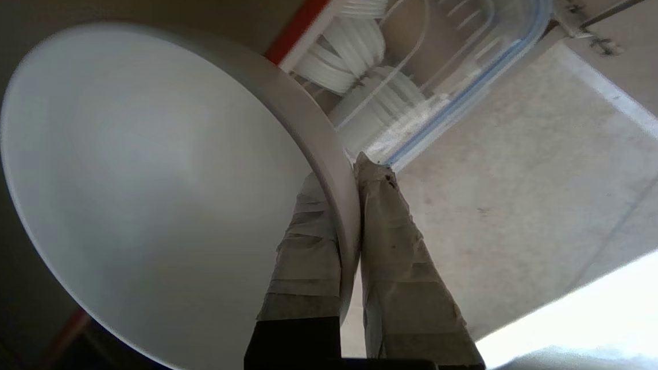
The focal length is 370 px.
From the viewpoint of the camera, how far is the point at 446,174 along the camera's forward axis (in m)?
0.66

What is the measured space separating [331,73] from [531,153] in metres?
0.40

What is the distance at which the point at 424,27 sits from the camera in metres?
0.35

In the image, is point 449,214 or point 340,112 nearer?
point 340,112

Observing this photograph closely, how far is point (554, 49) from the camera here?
0.56 m

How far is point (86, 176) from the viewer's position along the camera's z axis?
137 mm

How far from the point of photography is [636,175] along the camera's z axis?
559mm

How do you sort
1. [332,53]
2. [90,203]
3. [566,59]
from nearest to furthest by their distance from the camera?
[90,203] < [332,53] < [566,59]

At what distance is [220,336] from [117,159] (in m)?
0.08

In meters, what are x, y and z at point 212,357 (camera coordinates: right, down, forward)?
(-0.044, 0.066, 0.138)

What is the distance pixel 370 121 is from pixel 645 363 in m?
0.64

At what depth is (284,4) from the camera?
0.611 ft

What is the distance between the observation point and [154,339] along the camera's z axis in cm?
14.0

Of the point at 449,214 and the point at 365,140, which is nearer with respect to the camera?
the point at 365,140

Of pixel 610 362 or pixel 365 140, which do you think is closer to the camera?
pixel 365 140

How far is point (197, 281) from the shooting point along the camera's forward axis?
0.15 m

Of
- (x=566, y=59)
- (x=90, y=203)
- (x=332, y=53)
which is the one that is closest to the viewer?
(x=90, y=203)

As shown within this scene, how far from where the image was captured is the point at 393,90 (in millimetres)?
375

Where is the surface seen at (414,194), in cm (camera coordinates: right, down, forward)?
(15.8, 1.8, 69.2)

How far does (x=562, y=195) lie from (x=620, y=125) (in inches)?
4.94

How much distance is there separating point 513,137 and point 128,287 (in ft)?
2.00

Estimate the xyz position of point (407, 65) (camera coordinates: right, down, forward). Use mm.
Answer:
(76, -116, 365)

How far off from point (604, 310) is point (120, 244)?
2.409 ft
